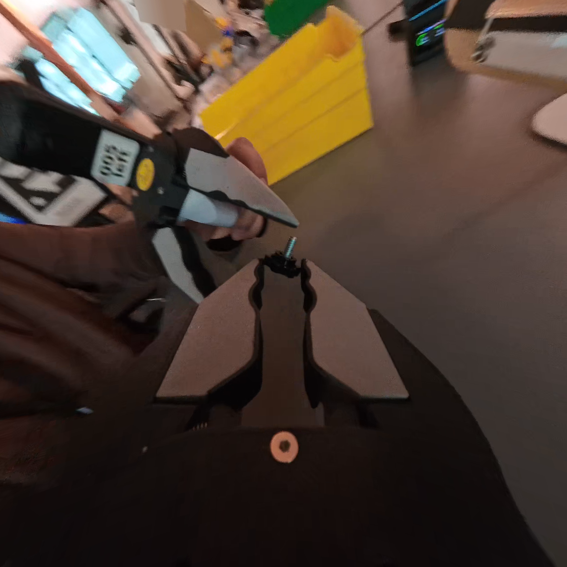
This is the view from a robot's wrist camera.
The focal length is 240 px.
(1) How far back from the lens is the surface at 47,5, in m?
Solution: 3.824 metres.
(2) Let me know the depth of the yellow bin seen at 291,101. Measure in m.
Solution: 0.290 metres.
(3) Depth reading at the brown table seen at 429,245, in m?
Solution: 0.200 metres.
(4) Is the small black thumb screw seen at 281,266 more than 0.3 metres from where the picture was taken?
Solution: No.
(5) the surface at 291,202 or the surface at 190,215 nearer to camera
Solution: The surface at 190,215.
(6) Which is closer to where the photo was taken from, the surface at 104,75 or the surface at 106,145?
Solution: The surface at 106,145.
